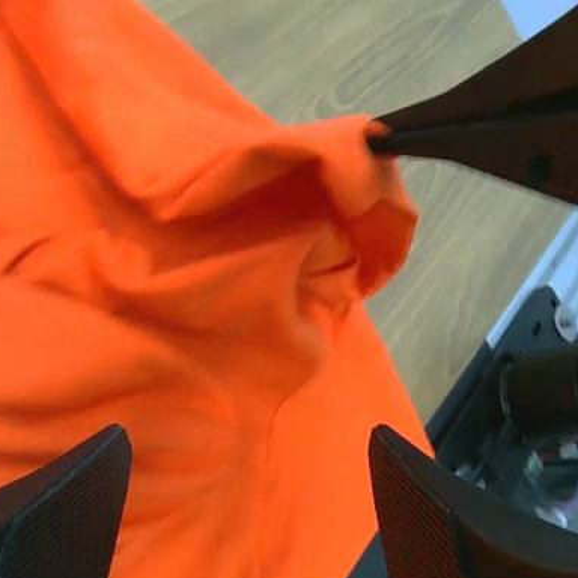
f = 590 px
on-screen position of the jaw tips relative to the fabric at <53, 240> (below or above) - below
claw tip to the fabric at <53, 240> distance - 150 mm
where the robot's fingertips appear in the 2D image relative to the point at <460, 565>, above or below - above
